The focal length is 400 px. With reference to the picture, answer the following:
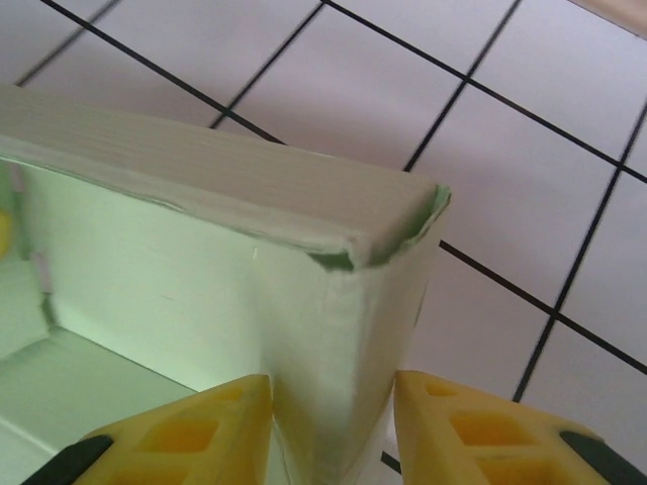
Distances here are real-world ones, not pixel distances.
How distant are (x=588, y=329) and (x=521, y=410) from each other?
0.158 m

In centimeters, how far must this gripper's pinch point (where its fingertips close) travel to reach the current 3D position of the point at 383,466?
10.1

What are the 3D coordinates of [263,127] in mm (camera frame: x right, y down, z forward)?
(-32, -64, 216)

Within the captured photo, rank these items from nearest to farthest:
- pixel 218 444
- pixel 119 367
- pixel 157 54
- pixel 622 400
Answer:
pixel 218 444 → pixel 119 367 → pixel 622 400 → pixel 157 54

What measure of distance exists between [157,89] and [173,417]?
0.655 ft

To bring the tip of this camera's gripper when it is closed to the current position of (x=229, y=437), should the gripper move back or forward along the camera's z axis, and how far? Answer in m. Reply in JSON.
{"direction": "back", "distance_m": 0.029}

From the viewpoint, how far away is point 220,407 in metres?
0.074

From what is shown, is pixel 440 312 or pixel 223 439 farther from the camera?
pixel 440 312

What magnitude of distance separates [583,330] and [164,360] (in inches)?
7.66

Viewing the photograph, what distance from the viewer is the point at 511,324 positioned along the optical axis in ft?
0.632

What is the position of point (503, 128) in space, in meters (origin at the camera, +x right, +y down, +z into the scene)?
(0.103, -0.067, 0.227)

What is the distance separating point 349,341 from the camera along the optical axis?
7.2 cm

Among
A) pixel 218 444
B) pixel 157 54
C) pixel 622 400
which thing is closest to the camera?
pixel 218 444

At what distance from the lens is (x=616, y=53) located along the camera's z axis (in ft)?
0.819

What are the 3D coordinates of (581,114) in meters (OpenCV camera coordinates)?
(0.153, -0.078, 0.234)

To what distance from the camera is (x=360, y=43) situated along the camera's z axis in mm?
238

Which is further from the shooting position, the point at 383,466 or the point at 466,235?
the point at 466,235

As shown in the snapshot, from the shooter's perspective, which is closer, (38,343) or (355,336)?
(355,336)

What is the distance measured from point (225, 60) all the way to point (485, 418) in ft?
0.740

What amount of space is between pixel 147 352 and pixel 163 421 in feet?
0.324

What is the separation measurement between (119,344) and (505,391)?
17.2 cm

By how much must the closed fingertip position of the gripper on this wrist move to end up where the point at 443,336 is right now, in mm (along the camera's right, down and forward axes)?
(55, 8, 96)

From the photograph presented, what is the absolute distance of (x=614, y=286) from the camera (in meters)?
0.202

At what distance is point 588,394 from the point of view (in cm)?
18.5

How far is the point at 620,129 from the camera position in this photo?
232 mm

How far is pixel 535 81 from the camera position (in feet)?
0.783

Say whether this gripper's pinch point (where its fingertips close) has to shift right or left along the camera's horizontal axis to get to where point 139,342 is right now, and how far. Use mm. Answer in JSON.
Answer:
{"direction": "left", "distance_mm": 75}
